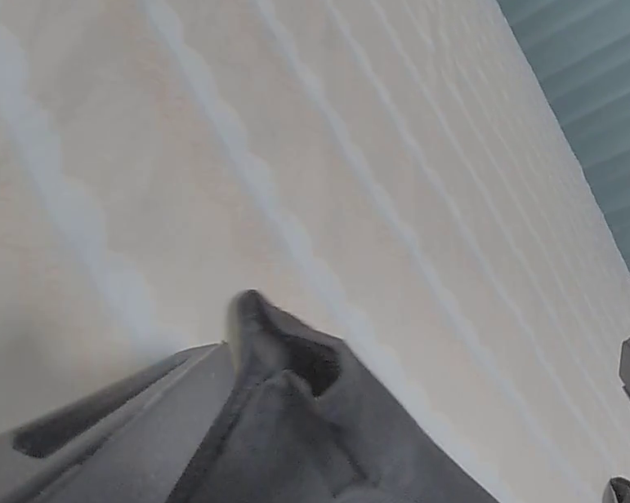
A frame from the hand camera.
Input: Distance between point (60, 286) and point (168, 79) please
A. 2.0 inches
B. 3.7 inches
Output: B
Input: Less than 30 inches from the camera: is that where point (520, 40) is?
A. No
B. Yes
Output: A
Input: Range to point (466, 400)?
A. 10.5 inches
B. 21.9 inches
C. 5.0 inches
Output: A
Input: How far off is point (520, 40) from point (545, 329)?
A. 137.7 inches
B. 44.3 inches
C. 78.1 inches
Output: B
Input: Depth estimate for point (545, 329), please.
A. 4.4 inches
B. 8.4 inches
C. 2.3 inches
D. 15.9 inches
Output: D
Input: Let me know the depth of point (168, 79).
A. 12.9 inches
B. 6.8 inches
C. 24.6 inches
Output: B
